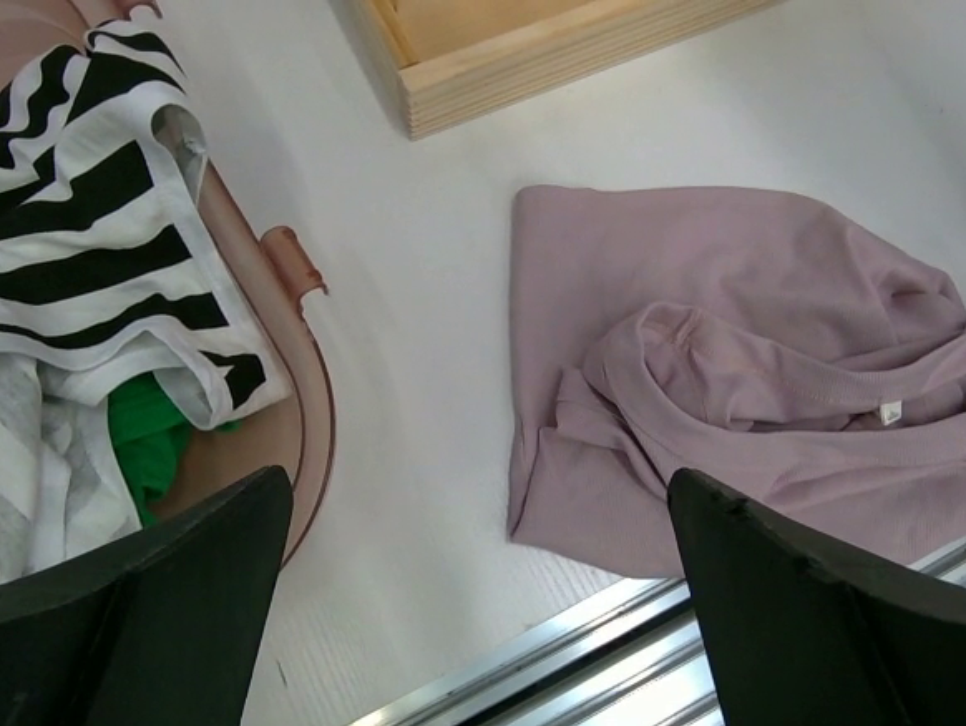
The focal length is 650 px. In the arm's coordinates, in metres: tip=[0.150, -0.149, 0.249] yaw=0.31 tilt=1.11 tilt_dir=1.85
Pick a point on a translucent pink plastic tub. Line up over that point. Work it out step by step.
Translucent pink plastic tub: at (5, 34)
Spot straight below the gripper: (462, 536)
Offset right in the image ≈ -0.282 m
Offset up in the image ≈ 0.289 m
Image right, in the arm's axes = (cos(yaw), sin(yaw)) = (cos(0.31), sin(0.31)) = (0.952, 0.305)
Image up, in the arm's axes = (-sin(yaw), cos(yaw)) = (-0.305, 0.952)
Move = offset right · image right + offset up · image up = -0.282 · (0.952, 0.305) + 0.289 · (-0.305, 0.952) = (-0.357, 0.189) m
Goal = tip + move = (0.150, -0.149) + (-0.357, 0.189) = (-0.207, 0.040) m
Distance to move = √((-0.357)² + 0.189²) = 0.404 m
Lined up to begin with (within 0.02 m)? 0.404 ≥ 0.02, so no
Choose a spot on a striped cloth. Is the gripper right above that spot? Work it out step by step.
Striped cloth: at (98, 283)
Spot straight below the gripper: (462, 536)
Offset right in the image ≈ -0.183 m
Offset up in the image ≈ 0.114 m
Image right, in the arm's axes = (cos(yaw), sin(yaw)) = (cos(0.31), sin(0.31)) = (0.952, 0.305)
Image up, in the arm's axes = (-sin(yaw), cos(yaw)) = (-0.305, 0.952)
Move = offset right · image right + offset up · image up = -0.183 · (0.952, 0.305) + 0.114 · (-0.305, 0.952) = (-0.209, 0.053) m
Goal = tip + move = (0.150, -0.149) + (-0.209, 0.053) = (-0.059, -0.096) m
Distance to move = √((-0.209)² + 0.053²) = 0.216 m
Lined up (within 0.02 m)? 0.216 ≥ 0.02, so no
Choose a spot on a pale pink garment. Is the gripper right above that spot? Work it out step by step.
Pale pink garment: at (729, 333)
Spot straight below the gripper: (462, 536)
Offset right in the image ≈ 0.156 m
Offset up in the image ≈ 0.120 m
Image right, in the arm's axes = (cos(yaw), sin(yaw)) = (cos(0.31), sin(0.31)) = (0.952, 0.305)
Image up, in the arm's axes = (-sin(yaw), cos(yaw)) = (-0.305, 0.952)
Move = offset right · image right + offset up · image up = 0.156 · (0.952, 0.305) + 0.120 · (-0.305, 0.952) = (0.112, 0.162) m
Goal = tip + move = (0.150, -0.149) + (0.112, 0.162) = (0.262, 0.013) m
Distance to move = √(0.112² + 0.162²) = 0.197 m
Lined up (within 0.02 m)? 0.197 ≥ 0.02, so no
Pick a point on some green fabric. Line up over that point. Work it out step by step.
Green fabric: at (150, 431)
Spot straight below the gripper: (462, 536)
Offset right in the image ≈ -0.160 m
Offset up in the image ≈ 0.047 m
Image right, in the arm's axes = (cos(yaw), sin(yaw)) = (cos(0.31), sin(0.31)) = (0.952, 0.305)
Image up, in the arm's axes = (-sin(yaw), cos(yaw)) = (-0.305, 0.952)
Move = offset right · image right + offset up · image up = -0.160 · (0.952, 0.305) + 0.047 · (-0.305, 0.952) = (-0.167, -0.004) m
Goal = tip + move = (0.150, -0.149) + (-0.167, -0.004) = (-0.017, -0.153) m
Distance to move = √((-0.167)² + (-0.004)²) = 0.167 m
Lined up to begin with (within 0.02 m)? 0.167 ≥ 0.02, so no
